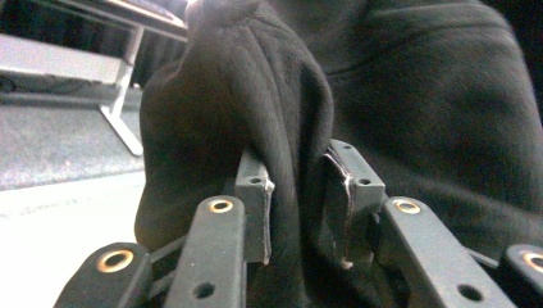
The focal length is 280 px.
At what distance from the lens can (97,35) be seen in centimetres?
169.9

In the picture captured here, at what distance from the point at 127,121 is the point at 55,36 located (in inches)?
23.60

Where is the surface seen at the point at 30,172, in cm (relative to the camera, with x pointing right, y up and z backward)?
(-104.4, -8.3, -119.5)

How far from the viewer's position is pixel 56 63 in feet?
4.895

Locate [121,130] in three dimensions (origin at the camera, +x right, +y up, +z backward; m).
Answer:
(-0.940, 0.146, -1.739)

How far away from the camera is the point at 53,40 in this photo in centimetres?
157.9

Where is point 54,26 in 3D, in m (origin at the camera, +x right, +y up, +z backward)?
(-1.215, 0.715, -1.548)

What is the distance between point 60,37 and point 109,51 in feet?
0.850

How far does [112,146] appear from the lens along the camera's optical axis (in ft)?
5.247

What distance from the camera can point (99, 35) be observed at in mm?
1702

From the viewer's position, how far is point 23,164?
121.0 cm

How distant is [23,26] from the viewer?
1468 mm

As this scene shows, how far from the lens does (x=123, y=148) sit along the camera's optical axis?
1.644 meters

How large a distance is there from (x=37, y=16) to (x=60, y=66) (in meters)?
0.276

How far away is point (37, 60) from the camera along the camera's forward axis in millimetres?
1415
